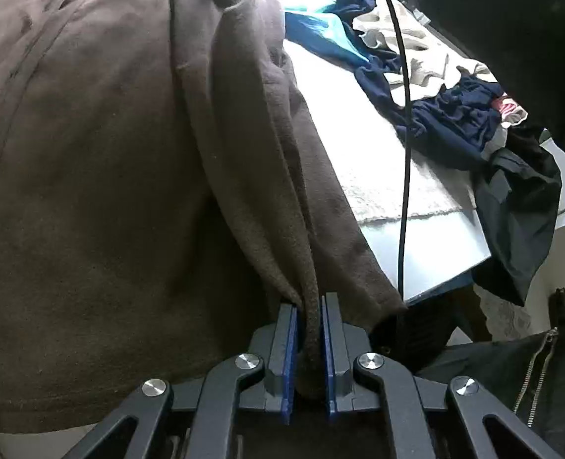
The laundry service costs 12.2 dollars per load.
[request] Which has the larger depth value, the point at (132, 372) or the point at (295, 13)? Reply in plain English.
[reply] The farther one is the point at (295, 13).
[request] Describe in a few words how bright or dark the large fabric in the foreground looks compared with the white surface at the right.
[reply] Much darker
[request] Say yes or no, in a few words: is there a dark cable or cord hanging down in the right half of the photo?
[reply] Yes, there is.
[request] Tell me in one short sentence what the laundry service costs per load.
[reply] The laundry service costs 12.2 dollars per load.
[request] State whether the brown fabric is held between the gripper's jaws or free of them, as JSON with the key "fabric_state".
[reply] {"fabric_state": "held between the jaws"}
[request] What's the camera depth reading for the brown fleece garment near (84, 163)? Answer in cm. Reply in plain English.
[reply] Its depth is about 12.5 cm.
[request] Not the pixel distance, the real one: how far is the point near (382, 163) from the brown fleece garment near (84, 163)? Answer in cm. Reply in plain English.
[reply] Around 22.9 cm, point to point.
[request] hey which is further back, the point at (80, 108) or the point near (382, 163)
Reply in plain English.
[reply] The farther one is the point near (382, 163).
